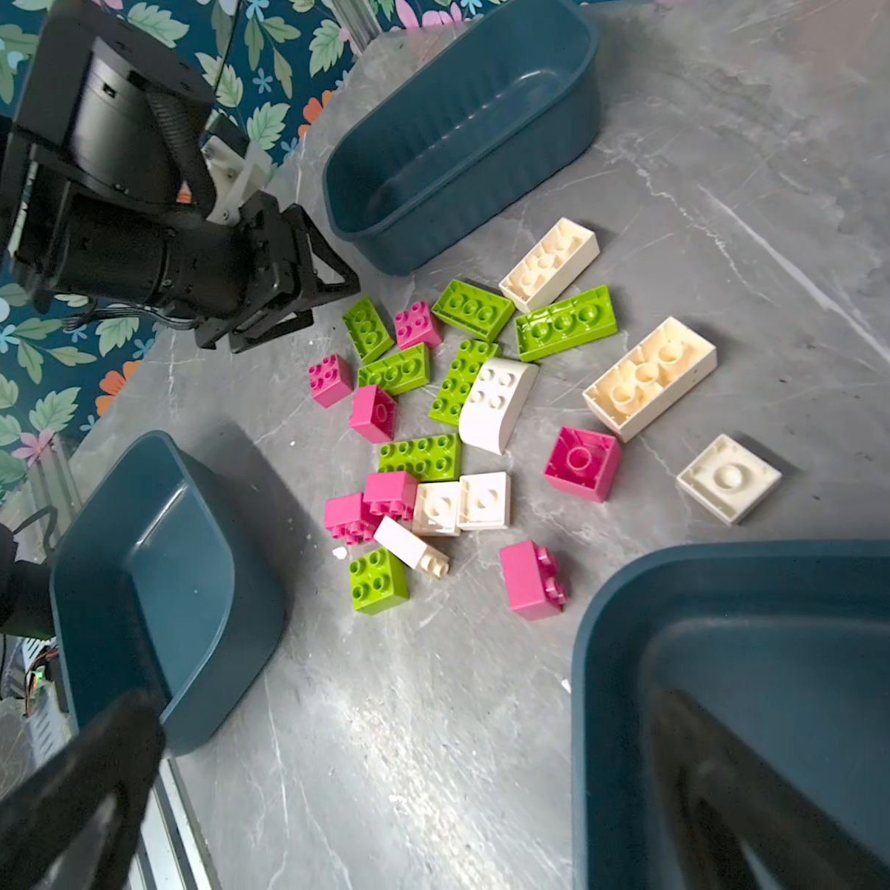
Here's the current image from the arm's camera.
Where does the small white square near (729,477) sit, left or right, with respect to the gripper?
The small white square near (729,477)? right.
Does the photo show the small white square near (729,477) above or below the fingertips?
In the photo, the small white square near (729,477) is above the fingertips.
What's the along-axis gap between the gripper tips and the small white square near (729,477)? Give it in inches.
Close to 5.8 in.
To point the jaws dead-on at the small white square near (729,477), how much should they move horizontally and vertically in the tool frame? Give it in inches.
Move 6.6 in to the right and 1.8 in down.
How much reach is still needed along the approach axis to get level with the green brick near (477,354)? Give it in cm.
28.7 cm ahead.
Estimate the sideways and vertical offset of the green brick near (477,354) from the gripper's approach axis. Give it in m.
In the gripper frame, pointing the fingers straight at the green brick near (477,354) calls for a shift of 0.063 m to the right and 0.031 m down.
